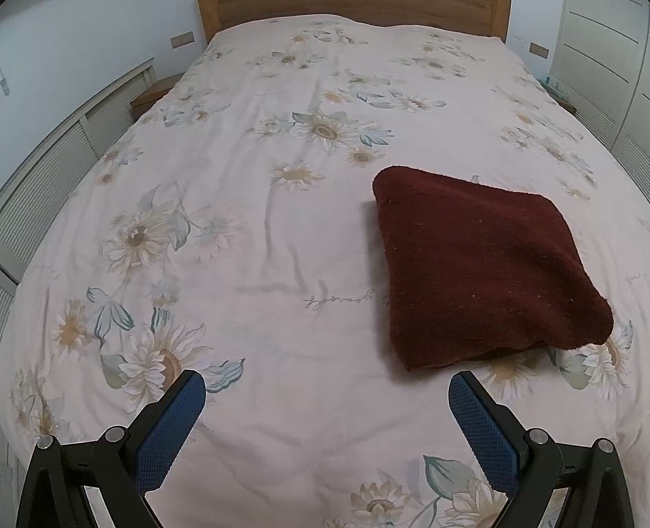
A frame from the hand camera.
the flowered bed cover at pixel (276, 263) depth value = 315 millimetres.
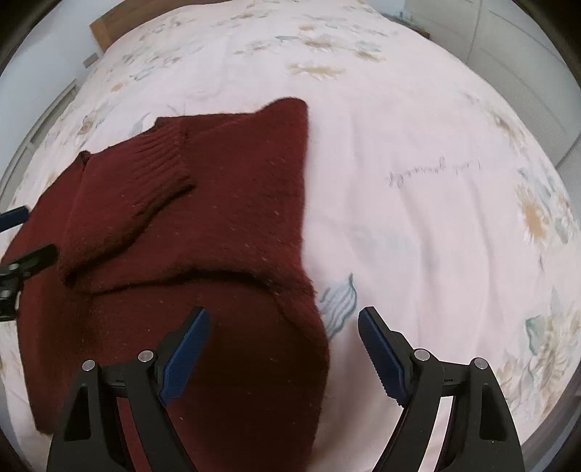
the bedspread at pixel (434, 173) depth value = 170 millimetres.
